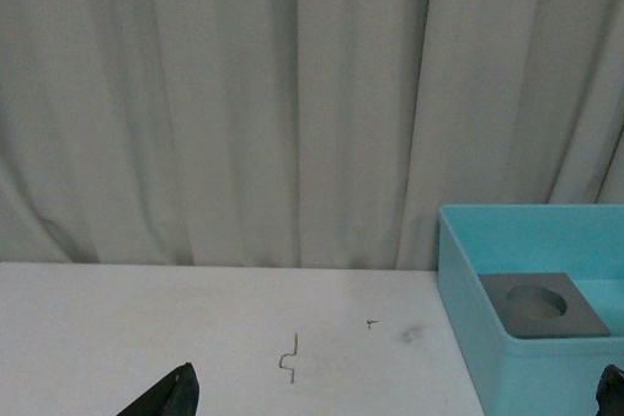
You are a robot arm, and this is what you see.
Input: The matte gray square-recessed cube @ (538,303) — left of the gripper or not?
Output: no
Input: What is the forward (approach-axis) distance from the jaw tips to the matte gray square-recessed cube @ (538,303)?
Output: 11.2 in or so.
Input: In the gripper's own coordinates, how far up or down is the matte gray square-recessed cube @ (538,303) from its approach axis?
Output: Move 6.9 in down.
